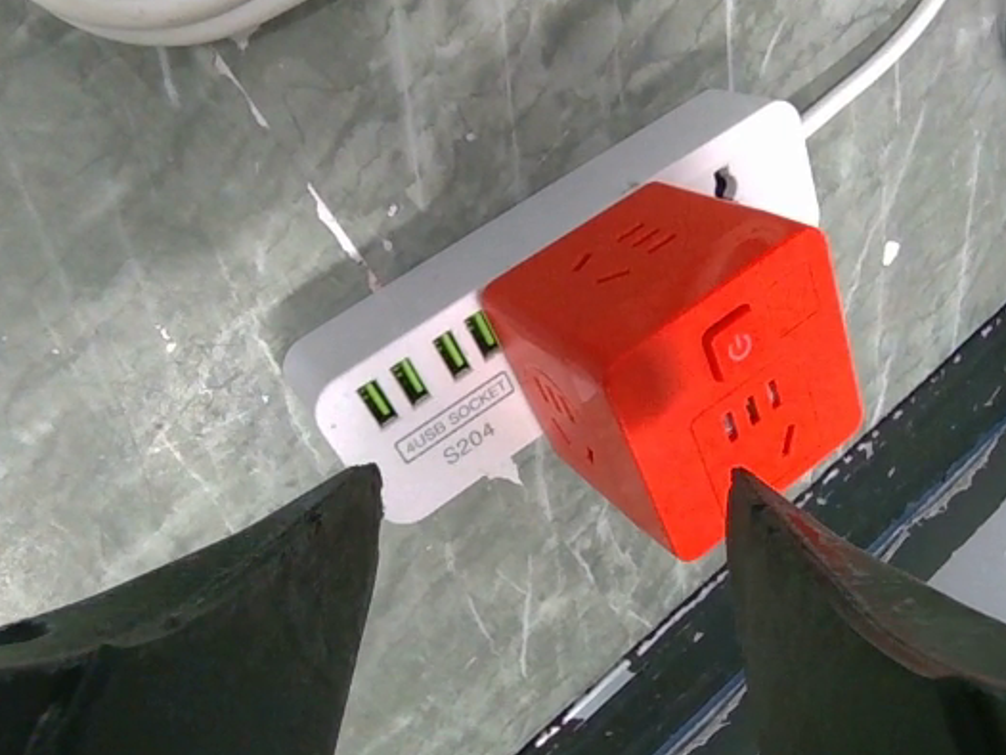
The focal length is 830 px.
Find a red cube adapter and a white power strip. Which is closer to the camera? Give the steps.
Red cube adapter: at (668, 322), depth ≈ 16.1 cm
White power strip: at (398, 373), depth ≈ 20.2 cm
Comparison: 16.1 < 20.2
Closer to the camera: red cube adapter
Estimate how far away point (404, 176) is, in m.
0.215
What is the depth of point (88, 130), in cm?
17.5
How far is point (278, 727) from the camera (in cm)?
10.0
